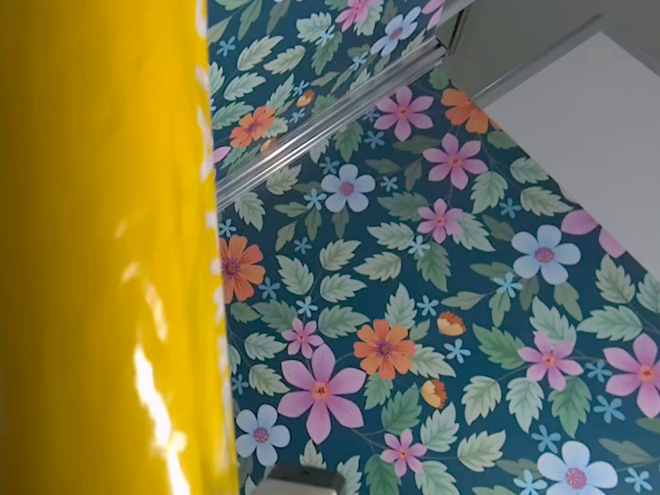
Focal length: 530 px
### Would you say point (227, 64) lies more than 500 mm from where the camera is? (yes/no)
Yes.

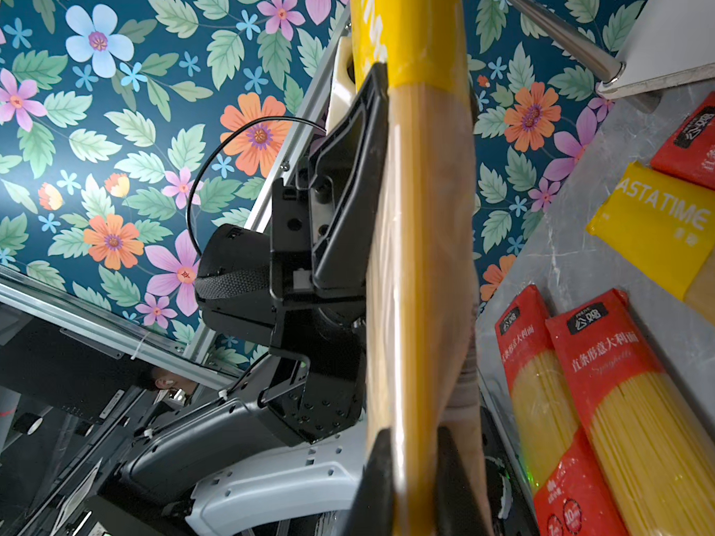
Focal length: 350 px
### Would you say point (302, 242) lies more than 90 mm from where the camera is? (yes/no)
Yes.

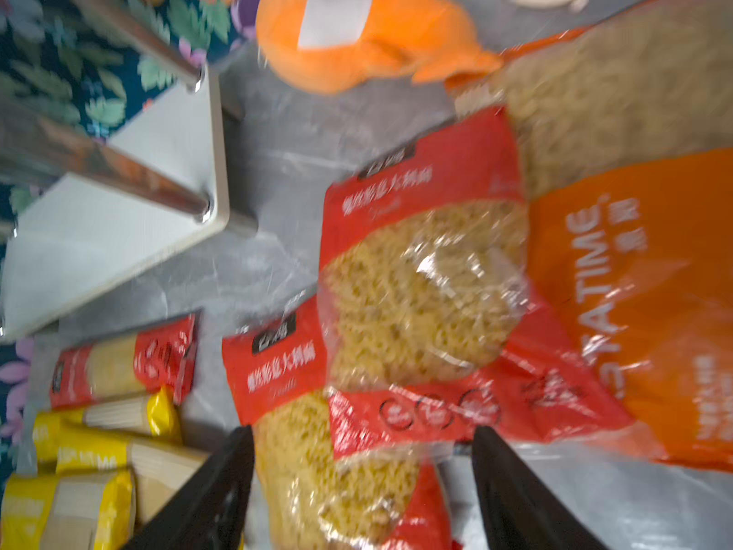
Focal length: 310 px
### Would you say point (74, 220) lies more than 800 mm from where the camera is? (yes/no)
No.

